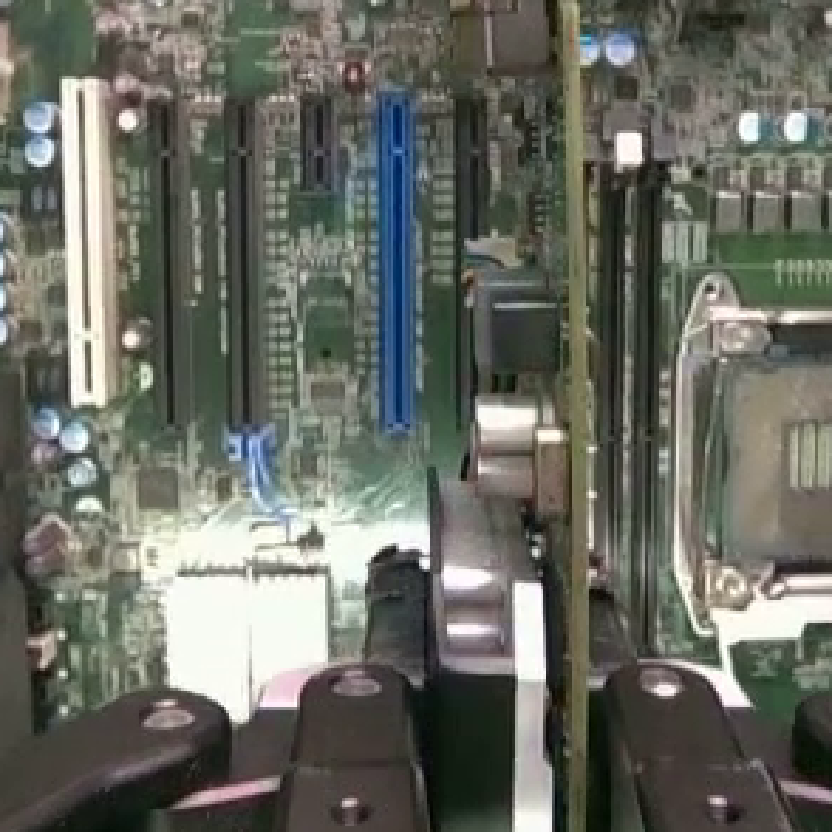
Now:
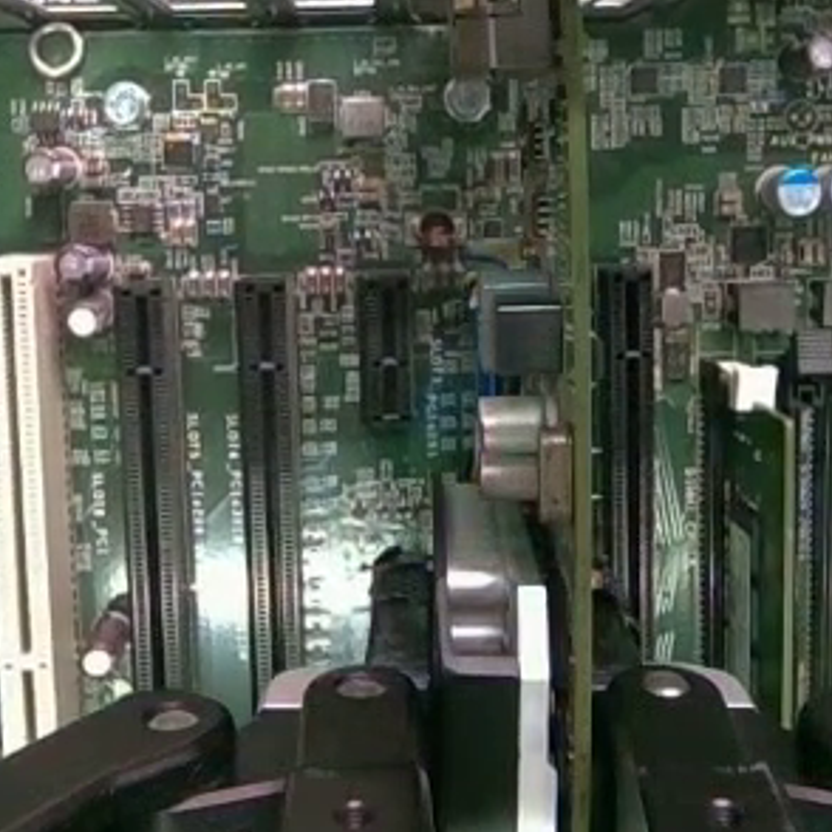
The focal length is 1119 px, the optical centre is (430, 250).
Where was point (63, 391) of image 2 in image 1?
[113, 171]
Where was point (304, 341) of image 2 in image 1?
[267, 143]
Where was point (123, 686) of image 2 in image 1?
[146, 364]
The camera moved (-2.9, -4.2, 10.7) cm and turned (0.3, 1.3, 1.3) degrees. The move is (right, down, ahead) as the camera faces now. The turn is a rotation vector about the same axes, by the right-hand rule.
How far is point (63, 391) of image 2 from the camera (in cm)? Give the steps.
Match in image 1: (113, 171)
Lens distortion: small
With the camera's turn undone = (113, 171) rotated by (-0.3, -1.3, -1.3) degrees = (84, 184)
Disparity in y = 184 - 391 = -207 px
Pixels from centre = 184 - 250 = -66 px
Depth = (focal length * move down - pixels from centre * move ahead) / disparity = (1119 * (-4.2) - (-66) * 10.7) / (-207) = (-4699.8 - (-706.2)) / (-207) = -3993.6 / (-207) = 19.3 cm
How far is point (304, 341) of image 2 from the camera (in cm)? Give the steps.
Match in image 1: (267, 143)
Lens distortion: small
With the camera's turn undone = (267, 143) rotated by (-0.3, -1.3, -1.3) degrees = (239, 153)
Disparity in y = 153 - 341 = -188 px
Pixels from centre = 153 - 250 = -97 px
Depth = (focal length * move down - pixels from centre * move ahead) / disparity = (1119 * (-4.2) - (-97) * 10.7) / (-188) = (-4699.8 - (-1037.9)) / (-188) = -3661.9 / (-188) = 19.5 cm
